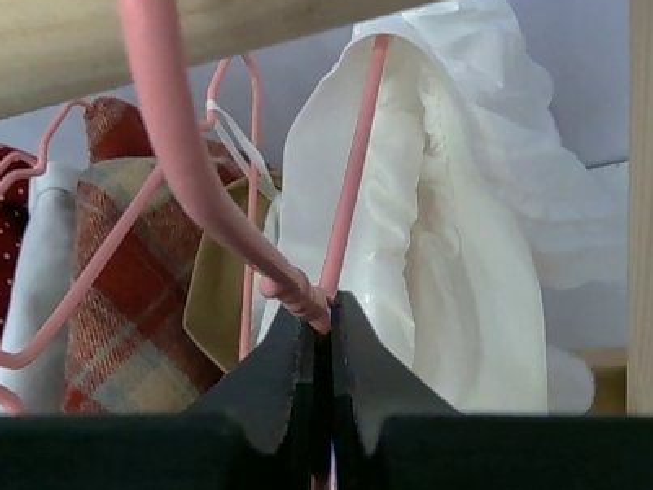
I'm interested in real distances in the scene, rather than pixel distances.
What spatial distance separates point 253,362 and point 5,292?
1.041 feet

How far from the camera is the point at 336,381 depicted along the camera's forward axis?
3.63 inches

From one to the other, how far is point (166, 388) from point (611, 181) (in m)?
0.486

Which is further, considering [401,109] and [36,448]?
[401,109]

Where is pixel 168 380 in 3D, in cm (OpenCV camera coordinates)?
(-7.6, 6.5, 31.2)

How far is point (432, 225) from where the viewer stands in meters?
0.225

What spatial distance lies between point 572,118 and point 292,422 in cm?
54.2

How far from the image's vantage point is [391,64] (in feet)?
0.721

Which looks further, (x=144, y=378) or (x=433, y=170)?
(x=144, y=378)

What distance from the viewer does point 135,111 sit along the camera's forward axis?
38.5 centimetres

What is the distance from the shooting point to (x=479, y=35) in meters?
0.246

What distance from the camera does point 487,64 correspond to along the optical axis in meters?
0.244

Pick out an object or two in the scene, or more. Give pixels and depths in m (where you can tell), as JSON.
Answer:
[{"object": "white garment", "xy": [455, 230], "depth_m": 0.225}, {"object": "pink wire hanger", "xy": [170, 98]}]

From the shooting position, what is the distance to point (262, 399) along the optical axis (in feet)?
0.273

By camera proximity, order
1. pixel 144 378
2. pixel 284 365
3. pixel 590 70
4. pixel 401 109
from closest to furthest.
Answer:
pixel 284 365 < pixel 401 109 < pixel 144 378 < pixel 590 70

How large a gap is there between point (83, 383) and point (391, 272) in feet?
0.548

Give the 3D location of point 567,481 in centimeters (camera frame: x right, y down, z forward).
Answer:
(1.2, 1.2, 3.2)

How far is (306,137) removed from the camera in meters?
0.217
